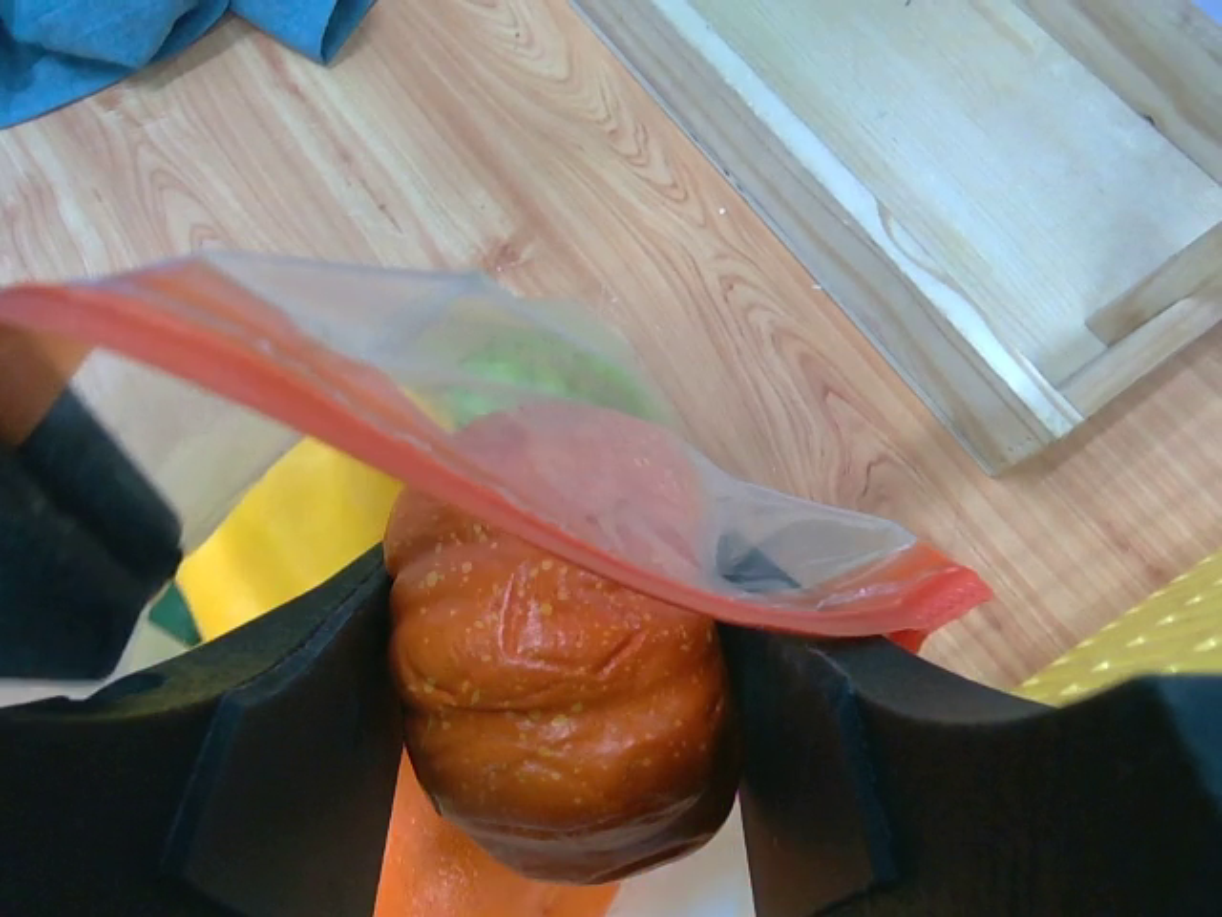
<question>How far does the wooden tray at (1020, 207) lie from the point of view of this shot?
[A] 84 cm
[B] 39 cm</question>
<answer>B</answer>
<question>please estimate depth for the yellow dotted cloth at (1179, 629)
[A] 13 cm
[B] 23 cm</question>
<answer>B</answer>
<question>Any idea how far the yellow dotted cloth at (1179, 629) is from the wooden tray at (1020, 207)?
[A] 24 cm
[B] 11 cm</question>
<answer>A</answer>
